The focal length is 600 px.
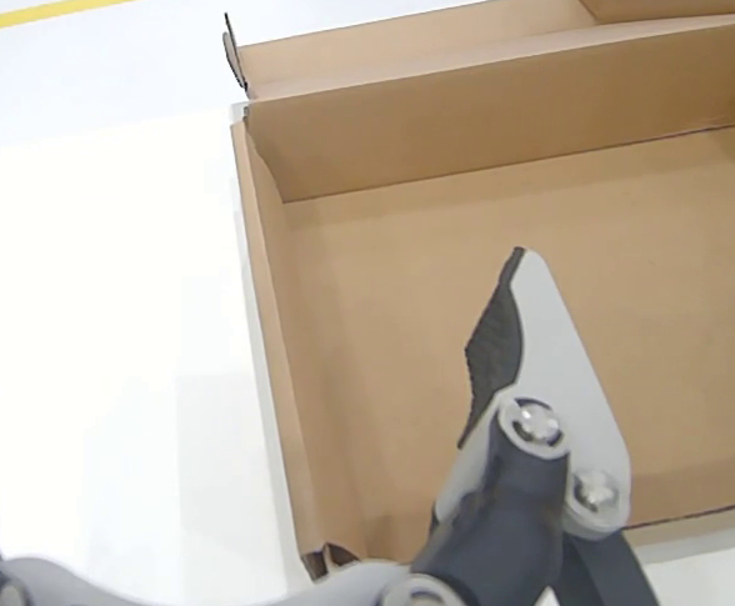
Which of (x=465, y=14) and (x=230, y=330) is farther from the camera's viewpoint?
(x=465, y=14)

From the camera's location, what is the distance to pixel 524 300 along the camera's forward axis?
4.56 inches

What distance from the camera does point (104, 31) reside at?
163.6cm

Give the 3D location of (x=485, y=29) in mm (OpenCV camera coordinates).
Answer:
(106, -242, 546)

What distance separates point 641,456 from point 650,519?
25mm

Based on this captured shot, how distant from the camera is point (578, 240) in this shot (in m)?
0.35

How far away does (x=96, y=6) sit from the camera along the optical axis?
1.71m

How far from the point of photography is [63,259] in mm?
337

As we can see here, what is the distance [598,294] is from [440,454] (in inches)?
4.59

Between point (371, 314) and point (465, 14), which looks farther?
point (465, 14)

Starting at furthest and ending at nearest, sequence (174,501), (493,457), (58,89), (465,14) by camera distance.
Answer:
(58,89)
(465,14)
(174,501)
(493,457)

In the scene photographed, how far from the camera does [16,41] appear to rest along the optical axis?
63.87 inches

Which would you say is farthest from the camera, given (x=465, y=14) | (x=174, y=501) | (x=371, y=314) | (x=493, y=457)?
(x=465, y=14)

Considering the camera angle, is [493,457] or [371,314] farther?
[371,314]

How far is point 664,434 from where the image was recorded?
0.950 feet

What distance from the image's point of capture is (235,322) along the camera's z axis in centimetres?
32.2

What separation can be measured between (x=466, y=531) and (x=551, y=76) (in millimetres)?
314

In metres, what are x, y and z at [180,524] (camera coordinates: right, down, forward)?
(-0.080, 0.098, 0.263)

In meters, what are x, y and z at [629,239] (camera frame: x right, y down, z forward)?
(0.133, -0.034, 0.349)

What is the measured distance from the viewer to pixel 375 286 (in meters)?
0.33

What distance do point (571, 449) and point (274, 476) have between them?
0.20 m

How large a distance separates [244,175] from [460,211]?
13.3 cm

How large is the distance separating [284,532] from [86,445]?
0.335 ft
